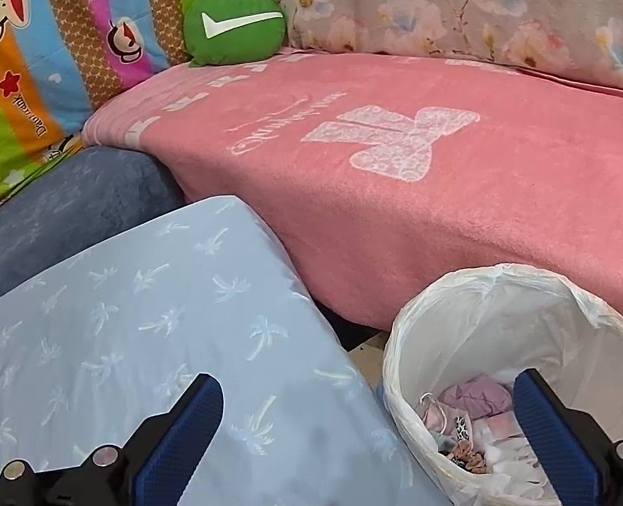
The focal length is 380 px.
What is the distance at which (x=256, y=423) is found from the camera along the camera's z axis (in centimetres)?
28.7

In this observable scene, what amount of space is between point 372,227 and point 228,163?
0.272 metres

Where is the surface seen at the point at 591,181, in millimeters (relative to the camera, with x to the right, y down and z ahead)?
(376, -104, 408)

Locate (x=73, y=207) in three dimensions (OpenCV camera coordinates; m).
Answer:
(-0.518, -0.100, 0.695)

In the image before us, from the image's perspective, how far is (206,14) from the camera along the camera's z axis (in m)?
1.066

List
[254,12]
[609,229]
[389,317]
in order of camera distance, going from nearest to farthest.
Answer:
[609,229] → [389,317] → [254,12]

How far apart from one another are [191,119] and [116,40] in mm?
511

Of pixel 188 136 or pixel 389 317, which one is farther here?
pixel 188 136

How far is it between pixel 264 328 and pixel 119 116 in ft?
2.793

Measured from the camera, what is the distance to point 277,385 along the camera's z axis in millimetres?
314

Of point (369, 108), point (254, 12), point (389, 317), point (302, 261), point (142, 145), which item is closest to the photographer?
point (389, 317)

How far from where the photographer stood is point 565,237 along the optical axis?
0.341m

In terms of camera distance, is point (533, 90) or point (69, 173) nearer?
point (533, 90)

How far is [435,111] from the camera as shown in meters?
0.611

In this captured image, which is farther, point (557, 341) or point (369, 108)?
point (369, 108)

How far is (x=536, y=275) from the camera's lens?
337 millimetres

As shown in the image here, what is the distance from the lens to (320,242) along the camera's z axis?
54.8 centimetres

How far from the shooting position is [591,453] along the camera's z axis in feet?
0.188

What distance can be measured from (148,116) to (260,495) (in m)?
0.857

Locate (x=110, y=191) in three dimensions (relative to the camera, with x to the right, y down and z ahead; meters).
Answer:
(-0.443, -0.134, 0.739)

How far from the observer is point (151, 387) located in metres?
0.326

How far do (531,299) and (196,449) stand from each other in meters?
0.370

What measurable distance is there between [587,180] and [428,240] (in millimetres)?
252
